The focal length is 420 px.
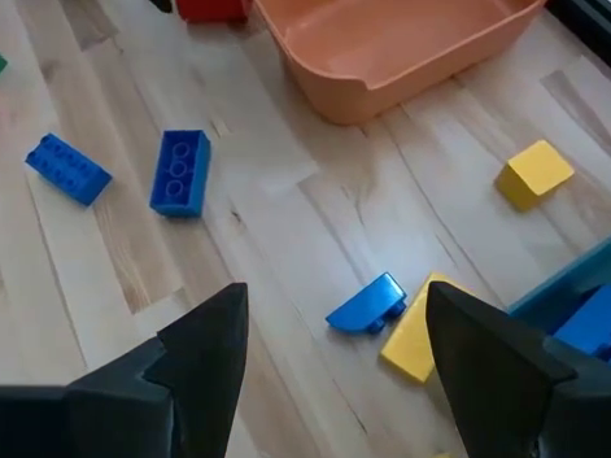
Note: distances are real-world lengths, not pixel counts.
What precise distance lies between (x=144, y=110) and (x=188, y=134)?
73 millimetres

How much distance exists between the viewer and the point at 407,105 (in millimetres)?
332

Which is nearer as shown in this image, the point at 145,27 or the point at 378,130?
the point at 378,130

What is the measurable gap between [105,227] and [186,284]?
0.285 feet

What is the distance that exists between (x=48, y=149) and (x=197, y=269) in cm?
16.5

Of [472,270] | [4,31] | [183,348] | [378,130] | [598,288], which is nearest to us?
[183,348]

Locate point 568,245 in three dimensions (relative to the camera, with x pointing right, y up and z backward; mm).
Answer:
(175, -11, -282)

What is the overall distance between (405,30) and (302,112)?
11.1 cm

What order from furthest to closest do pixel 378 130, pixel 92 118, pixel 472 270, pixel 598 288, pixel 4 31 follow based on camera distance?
pixel 4 31, pixel 92 118, pixel 378 130, pixel 472 270, pixel 598 288

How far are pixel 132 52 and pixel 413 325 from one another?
34.5 cm

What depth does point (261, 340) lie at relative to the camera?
28.8 centimetres

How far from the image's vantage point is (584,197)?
0.291 metres

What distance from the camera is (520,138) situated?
1.020ft

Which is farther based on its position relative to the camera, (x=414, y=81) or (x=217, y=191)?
(x=217, y=191)

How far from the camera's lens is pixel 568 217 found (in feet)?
0.946

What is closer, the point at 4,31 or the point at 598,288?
the point at 598,288

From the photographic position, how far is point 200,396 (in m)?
0.069

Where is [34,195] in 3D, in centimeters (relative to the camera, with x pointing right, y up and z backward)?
(-23.2, 2.9, -35.0)

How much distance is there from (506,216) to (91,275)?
310 mm

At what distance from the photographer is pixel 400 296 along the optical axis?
256mm

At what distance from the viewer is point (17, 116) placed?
38.1 cm

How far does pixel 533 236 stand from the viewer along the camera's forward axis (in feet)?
0.942

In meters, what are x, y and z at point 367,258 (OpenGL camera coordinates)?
(0.043, -0.021, -0.297)
